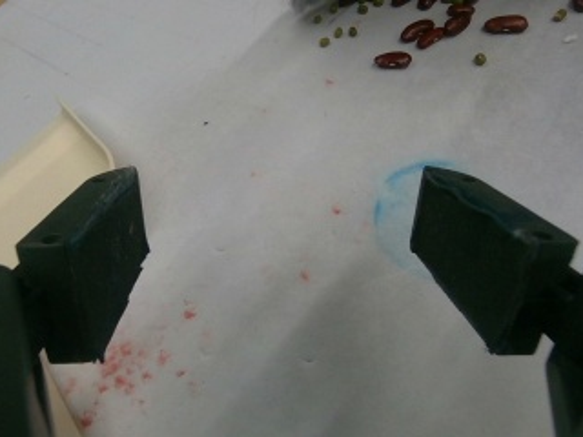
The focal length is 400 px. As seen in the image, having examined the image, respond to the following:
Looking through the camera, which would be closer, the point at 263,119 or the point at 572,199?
the point at 572,199

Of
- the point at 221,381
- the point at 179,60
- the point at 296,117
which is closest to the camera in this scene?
the point at 221,381

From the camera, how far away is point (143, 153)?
19.5cm

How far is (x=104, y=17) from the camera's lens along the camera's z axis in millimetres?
270

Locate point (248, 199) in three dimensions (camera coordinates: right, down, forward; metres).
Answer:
(-0.019, -0.008, 0.168)

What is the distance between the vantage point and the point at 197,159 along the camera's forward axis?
185 mm

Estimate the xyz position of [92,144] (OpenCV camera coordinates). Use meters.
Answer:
(-0.101, -0.038, 0.193)

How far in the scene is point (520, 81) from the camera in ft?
0.562

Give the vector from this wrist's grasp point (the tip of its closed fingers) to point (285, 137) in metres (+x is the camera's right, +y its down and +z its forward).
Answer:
(0.001, -0.032, 0.073)

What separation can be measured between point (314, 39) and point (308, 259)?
0.127m

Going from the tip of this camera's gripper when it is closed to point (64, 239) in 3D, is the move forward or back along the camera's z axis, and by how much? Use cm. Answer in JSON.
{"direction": "back", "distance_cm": 3.7}

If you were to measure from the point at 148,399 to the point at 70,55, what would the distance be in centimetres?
23.4

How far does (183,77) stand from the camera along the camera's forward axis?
0.715ft

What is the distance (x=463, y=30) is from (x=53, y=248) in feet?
0.649

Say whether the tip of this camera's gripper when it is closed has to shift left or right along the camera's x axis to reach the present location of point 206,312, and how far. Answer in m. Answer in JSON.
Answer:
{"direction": "left", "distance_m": 0.028}

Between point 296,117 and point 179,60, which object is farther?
point 179,60

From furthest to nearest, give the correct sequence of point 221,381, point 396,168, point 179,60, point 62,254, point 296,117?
point 179,60 > point 296,117 > point 396,168 > point 221,381 > point 62,254

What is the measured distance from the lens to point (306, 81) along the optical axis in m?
0.196

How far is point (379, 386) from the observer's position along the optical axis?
124mm

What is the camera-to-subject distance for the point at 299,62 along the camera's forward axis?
0.204m

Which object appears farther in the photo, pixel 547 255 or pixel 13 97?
pixel 13 97

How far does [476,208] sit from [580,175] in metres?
0.086

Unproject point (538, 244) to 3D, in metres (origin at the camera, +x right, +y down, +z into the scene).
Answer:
(0.044, 0.005, 0.074)

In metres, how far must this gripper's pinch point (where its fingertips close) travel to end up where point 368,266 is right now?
0.053

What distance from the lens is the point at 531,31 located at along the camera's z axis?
0.183 m

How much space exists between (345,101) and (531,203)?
8.6cm

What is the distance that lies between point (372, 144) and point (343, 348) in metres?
0.085
